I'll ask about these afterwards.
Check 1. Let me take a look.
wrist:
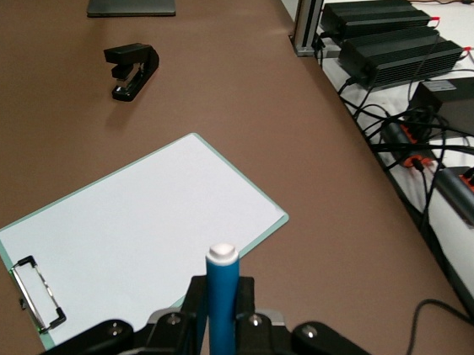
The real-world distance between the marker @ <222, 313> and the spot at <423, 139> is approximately 48.0 cm.
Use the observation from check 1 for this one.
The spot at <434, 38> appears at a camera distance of 71.4 cm.
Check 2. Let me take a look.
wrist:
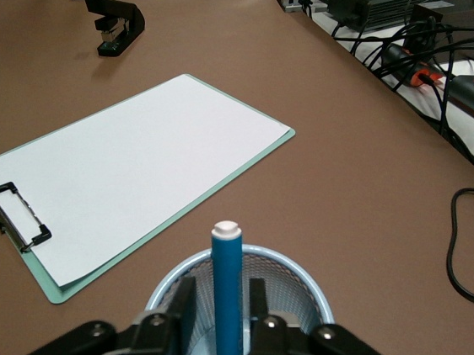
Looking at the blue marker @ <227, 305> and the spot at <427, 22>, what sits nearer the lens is the blue marker @ <227, 305>.
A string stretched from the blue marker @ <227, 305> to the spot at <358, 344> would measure 5.3 cm.
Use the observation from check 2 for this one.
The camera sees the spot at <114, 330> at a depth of 11.4 cm.
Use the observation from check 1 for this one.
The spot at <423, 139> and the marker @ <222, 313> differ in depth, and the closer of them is the marker @ <222, 313>.
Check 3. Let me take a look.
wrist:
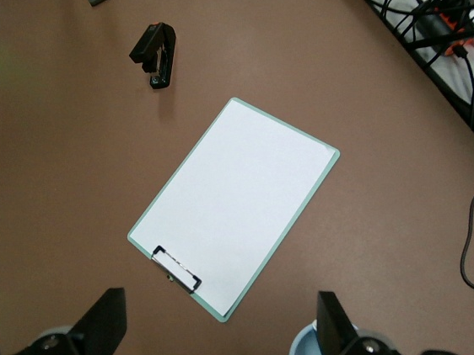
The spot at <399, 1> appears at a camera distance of 56.2 cm.
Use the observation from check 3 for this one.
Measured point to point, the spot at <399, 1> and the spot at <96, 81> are 61.7 cm apart.
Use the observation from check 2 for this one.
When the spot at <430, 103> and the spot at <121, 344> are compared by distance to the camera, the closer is the spot at <121, 344>.
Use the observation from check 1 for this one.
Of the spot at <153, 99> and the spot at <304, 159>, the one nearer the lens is the spot at <304, 159>.
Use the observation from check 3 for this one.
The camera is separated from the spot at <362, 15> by 57.5 cm.
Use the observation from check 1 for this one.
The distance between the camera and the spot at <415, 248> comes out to 42.5 cm.
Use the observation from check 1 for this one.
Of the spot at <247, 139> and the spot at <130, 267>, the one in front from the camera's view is the spot at <130, 267>.
